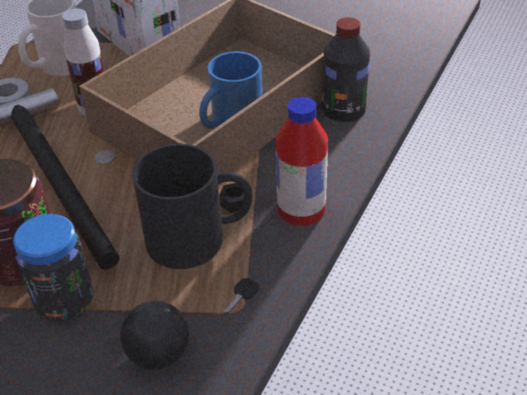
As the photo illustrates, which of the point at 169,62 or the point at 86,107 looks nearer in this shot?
the point at 86,107

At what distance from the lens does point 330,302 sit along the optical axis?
1976 millimetres

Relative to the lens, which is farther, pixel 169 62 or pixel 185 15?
pixel 185 15

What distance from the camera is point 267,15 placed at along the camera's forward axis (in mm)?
1131

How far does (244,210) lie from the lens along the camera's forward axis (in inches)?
34.28

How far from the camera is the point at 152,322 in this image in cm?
73.2

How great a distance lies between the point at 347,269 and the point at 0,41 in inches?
66.06

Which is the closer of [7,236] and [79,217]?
[7,236]

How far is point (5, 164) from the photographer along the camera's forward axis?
0.82 meters

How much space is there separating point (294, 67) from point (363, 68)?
0.534ft

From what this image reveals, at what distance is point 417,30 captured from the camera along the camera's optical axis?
47.78 inches

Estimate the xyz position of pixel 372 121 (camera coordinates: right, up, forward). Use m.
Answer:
(0.147, 0.102, 1.051)

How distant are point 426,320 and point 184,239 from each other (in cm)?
122.5

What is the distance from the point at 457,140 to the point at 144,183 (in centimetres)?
174.2

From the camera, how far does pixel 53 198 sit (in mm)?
952

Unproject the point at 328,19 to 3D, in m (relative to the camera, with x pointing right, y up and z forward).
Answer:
(0.104, 0.284, 1.246)

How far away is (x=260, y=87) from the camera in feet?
3.30
